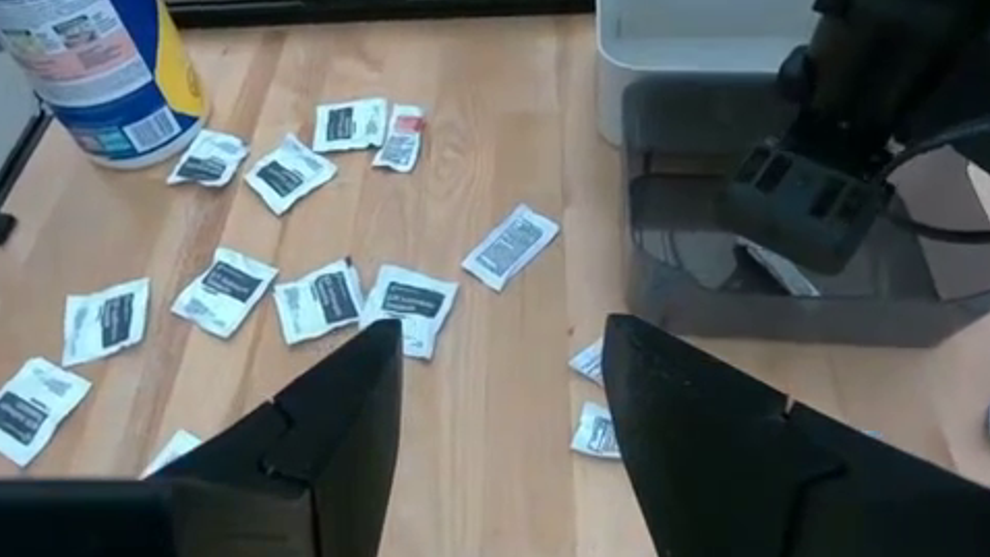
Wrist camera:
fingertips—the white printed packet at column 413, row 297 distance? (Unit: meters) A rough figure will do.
From the fingertips, the distance to the white printed packet at column 413, row 297 comes to 0.31 m.
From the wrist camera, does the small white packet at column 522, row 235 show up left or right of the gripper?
Compared with the jaws, the small white packet at column 522, row 235 is off to the right.
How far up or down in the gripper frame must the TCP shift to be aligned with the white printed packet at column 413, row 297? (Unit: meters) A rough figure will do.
The up/down offset of the white printed packet at column 413, row 297 from the tool axis, in the tool frame, is 0.13 m down.
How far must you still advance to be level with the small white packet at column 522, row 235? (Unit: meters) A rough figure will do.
Counting only the direction the gripper points, the small white packet at column 522, row 235 is ahead of the jaw tips by 0.31 m.
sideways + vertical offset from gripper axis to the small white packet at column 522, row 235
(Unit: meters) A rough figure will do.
The alignment correction needed for the small white packet at column 522, row 235 in the end effector's frame is 0.05 m right and 0.10 m down.
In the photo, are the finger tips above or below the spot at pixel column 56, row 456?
The finger tips appear above the spot at pixel column 56, row 456 in the photo.
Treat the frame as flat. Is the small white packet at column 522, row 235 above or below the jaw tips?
The small white packet at column 522, row 235 appears above the jaw tips in the frame.
